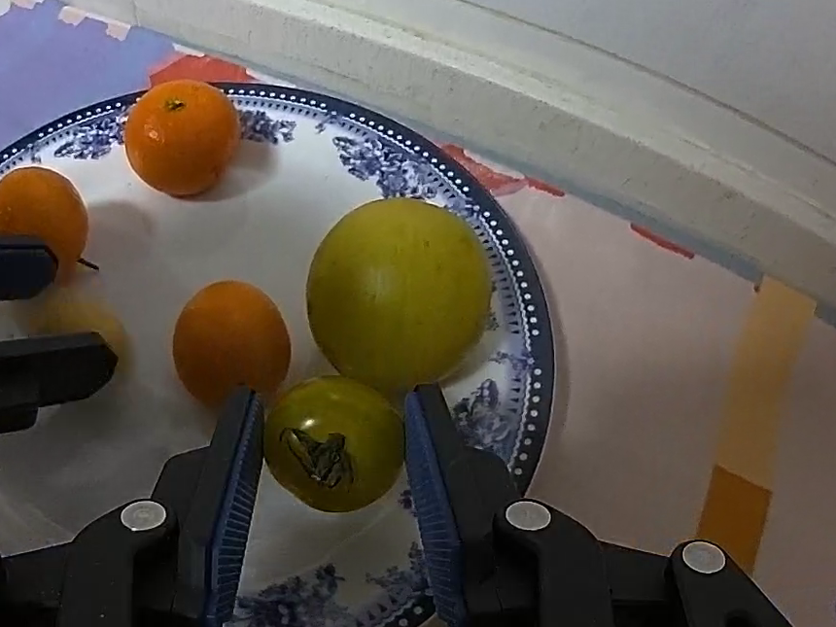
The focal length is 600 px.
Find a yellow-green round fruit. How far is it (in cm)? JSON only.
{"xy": [398, 276], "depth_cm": 13.9}
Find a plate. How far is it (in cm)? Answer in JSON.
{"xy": [327, 587], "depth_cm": 12.1}
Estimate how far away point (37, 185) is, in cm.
16.9
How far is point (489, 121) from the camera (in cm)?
21.1
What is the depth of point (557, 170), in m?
0.21
